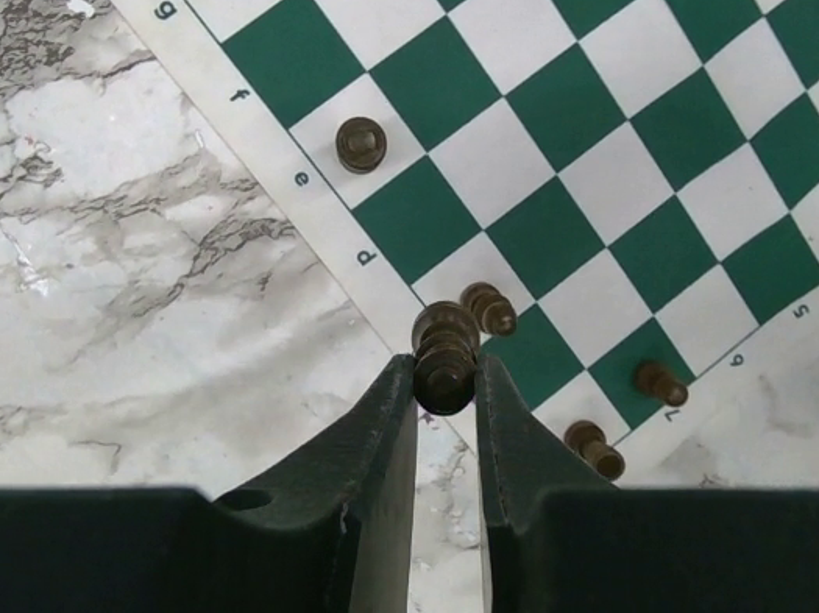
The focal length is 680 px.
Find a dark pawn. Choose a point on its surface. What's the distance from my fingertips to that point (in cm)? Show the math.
Where the fingertips would meet: at (447, 370), depth ~ 14.9 cm
Dark pawn: at (443, 337), depth ~ 15.2 cm
Ahead = object depth - fingertip depth = 15.2 - 14.9 = 0.3 cm
Right of the fingertips ~ -0.1 cm
Down from the fingertips ~ -0.7 cm
Straight-line distance = sqrt(ahead**2 + right**2 + down**2) = sqrt(0.3**2 + (-0.1)**2 + (-0.7)**2) = 0.8 cm
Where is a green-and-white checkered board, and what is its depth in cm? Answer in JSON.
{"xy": [623, 64], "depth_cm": 26.9}
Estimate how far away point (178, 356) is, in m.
0.254
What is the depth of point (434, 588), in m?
0.291
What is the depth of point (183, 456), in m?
0.261
